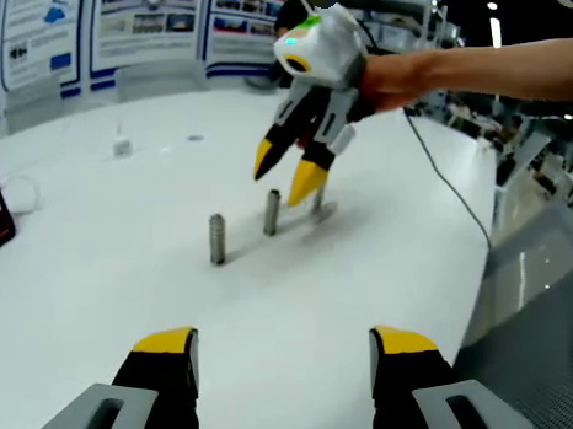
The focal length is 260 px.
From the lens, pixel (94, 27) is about 44.0 in away.
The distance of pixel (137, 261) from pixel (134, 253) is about 0.5 in.
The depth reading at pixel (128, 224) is 11.1 in.
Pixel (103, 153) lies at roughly 17.2 in from the camera.
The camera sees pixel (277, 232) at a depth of 12.4 in.
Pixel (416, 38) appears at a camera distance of 78.4 in.
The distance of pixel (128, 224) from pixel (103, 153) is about 10.9 in.
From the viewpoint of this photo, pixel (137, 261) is 9.5 in away.
